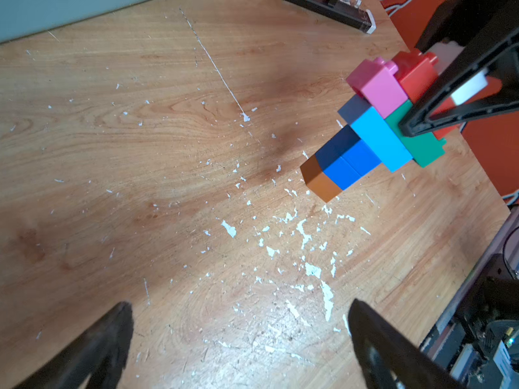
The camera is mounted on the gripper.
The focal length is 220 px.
In the end effector frame, what up/down move lines me up with the blue block near (361,115)? -> 5.9 centimeters up
Give me the range from the camera to the pink block near (371,80). -> 15.0 centimeters
In this wrist-cam shot, is the pink block near (371,80) on the left or the right side of the fingers? -> right
lateral offset of the blue block near (361,115) from the gripper fingers? -> 9.3 centimeters to the right
If the gripper moves 20 centimeters in the direction it points, is it still short of the blue block near (361,115), or not? -> no
